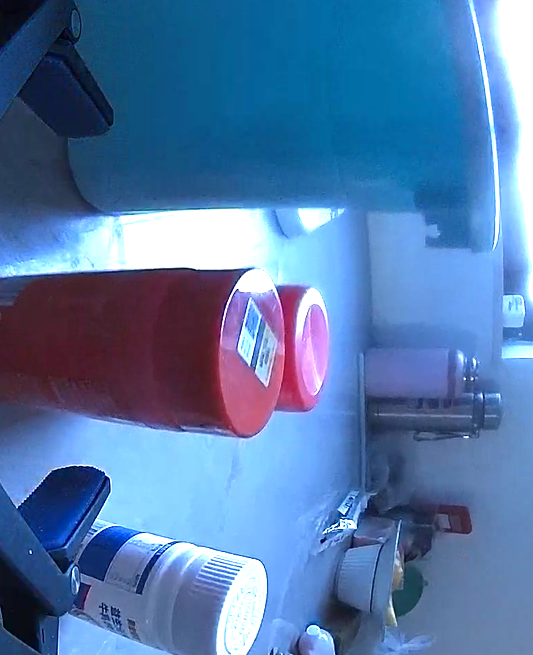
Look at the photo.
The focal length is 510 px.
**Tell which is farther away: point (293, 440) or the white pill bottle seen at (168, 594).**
Point (293, 440).

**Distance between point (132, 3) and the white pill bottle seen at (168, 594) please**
22.9 centimetres.

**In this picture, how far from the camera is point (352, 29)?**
14.0 centimetres.

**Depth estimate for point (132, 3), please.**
17.4 centimetres.

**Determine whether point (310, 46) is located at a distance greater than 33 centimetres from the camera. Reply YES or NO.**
NO.

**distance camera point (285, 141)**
16.4 centimetres.

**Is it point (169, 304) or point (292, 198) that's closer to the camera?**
Point (169, 304).

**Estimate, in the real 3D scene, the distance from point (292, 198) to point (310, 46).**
5.7 centimetres.

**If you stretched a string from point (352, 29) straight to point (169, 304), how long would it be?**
10.1 centimetres.

